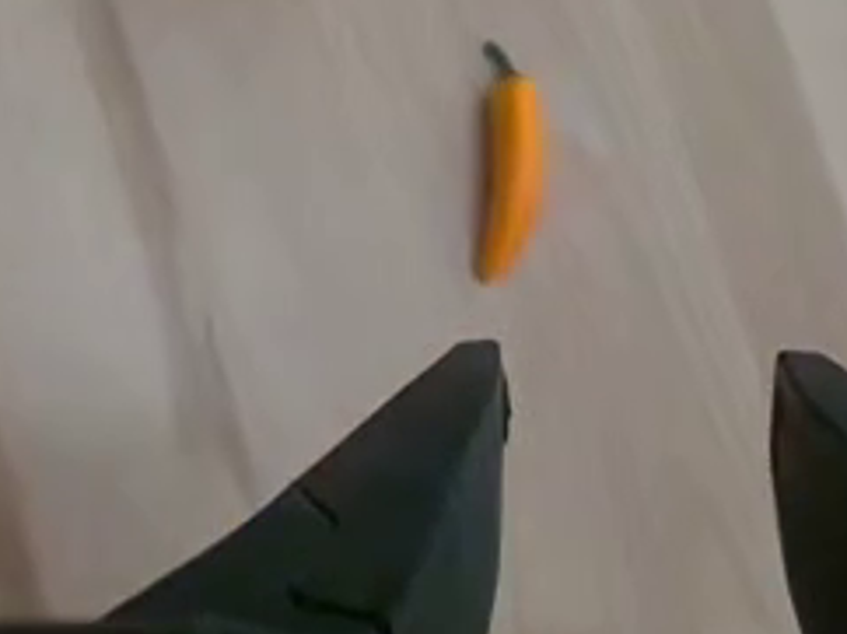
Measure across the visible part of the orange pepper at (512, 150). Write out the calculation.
Real span: about 5.4 cm
Edge pixels: (507, 279), (516, 69)
Span in the image = sqrt((516 - 507)^2 + (279 - 69)^2) = 210 px
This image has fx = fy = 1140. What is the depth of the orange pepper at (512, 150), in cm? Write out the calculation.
Depth = focal length * real span / span in the image = 1140 * 5.4 / 210 = 29.3 cm
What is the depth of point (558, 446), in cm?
28.5
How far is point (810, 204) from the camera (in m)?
0.337
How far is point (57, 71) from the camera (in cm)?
25.0
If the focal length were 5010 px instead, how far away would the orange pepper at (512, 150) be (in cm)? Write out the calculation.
Depth = focal length * real span / span in the image = 5010 * 5.4 / 210 = 128.8 cm
